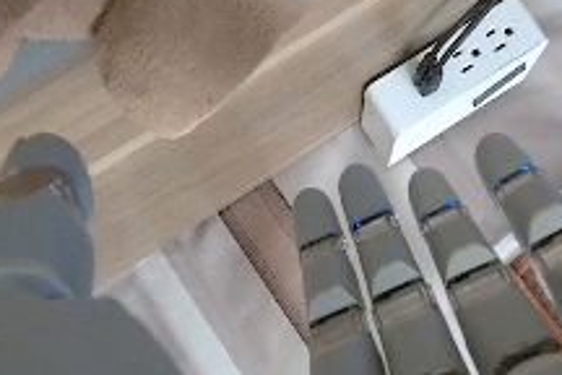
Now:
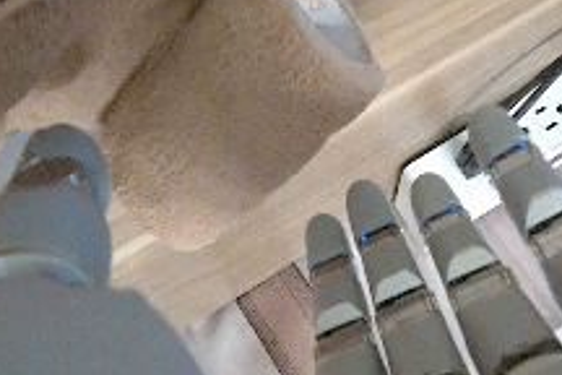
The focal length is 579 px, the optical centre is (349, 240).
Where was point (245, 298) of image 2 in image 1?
[227, 211]
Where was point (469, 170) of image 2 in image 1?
[425, 88]
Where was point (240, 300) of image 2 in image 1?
[222, 213]
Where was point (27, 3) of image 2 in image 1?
out of view
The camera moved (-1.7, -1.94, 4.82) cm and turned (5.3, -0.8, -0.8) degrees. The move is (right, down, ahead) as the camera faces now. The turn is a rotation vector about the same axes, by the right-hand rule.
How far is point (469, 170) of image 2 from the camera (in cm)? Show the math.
Same point in image 1: (425, 88)
Lens distortion: small, but non-square pixels can throw off triangulation
Estimated depth ≈ 37.7 cm
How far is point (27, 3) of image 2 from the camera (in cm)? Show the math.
Same point in image 1: out of view, so can't triangulate
Estimated depth ≈ 10.6 cm
